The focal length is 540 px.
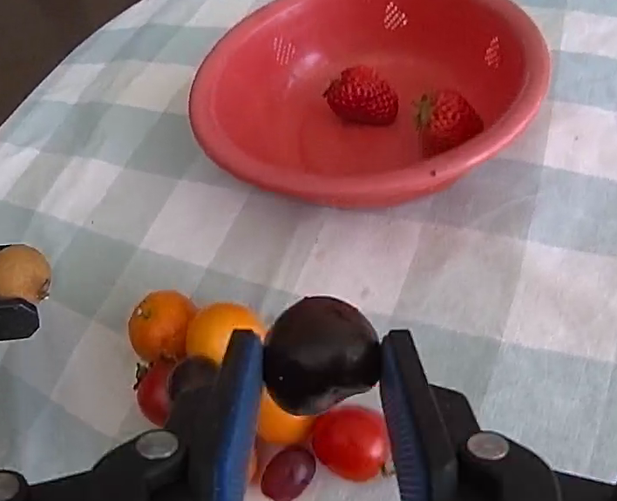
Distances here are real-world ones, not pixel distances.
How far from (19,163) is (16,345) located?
17.8cm

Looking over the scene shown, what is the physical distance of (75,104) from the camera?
421 millimetres

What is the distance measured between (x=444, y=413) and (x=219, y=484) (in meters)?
0.044

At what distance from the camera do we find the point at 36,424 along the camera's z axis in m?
0.263

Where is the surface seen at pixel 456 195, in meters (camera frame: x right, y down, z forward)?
(0.078, -0.028, 0.274)

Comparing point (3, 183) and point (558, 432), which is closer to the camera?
point (558, 432)

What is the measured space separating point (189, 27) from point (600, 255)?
38.5cm

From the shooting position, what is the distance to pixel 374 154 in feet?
1.003

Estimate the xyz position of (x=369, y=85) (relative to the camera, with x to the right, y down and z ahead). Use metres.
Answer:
(0.036, -0.097, 0.303)

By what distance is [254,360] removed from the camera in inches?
4.52

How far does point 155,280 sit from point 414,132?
175mm

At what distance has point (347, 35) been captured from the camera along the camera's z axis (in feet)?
1.120

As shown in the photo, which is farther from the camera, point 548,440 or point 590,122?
point 590,122

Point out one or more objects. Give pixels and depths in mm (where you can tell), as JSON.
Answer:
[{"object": "dark plum", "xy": [323, 365], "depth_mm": 117}, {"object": "red bowl", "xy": [230, 130]}]

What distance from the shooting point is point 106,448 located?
24.8cm

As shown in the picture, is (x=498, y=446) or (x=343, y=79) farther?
(x=343, y=79)

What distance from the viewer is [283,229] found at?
0.967ft

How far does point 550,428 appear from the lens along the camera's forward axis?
20.1 cm
